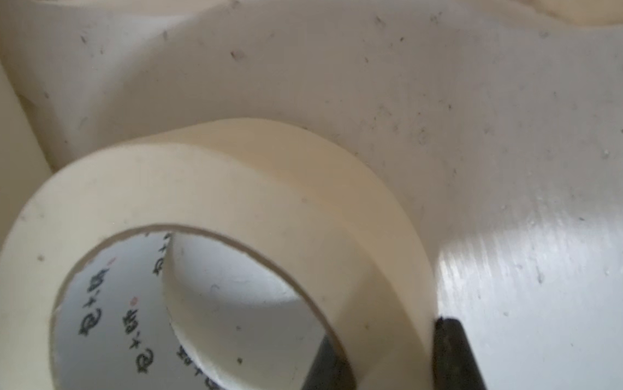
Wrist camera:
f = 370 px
how much further is pixel column 189, row 305 than pixel column 461, row 84 from the cam
[cm] Return JSON.
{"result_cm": 5.6}
Could you figure out which of pixel column 256, row 341 and pixel column 496, row 229 is farther away? Return JSON.
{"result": "pixel column 256, row 341"}
Nearer to camera: pixel column 218, row 332, or pixel column 220, row 5? Return JSON.
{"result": "pixel column 220, row 5"}
